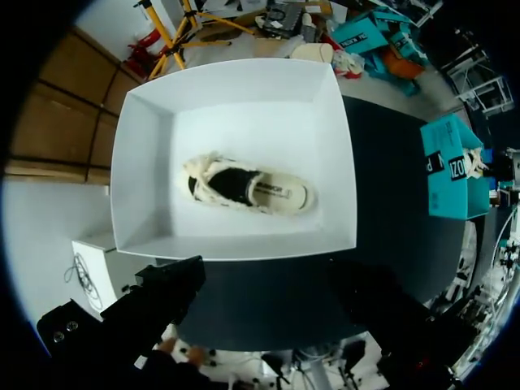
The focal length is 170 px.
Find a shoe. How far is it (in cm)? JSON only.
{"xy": [215, 180], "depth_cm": 27.9}
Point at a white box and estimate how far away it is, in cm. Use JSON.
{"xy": [262, 111], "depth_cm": 34.0}
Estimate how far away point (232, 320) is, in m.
0.347
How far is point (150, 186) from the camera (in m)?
0.321
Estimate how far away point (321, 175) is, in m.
0.334
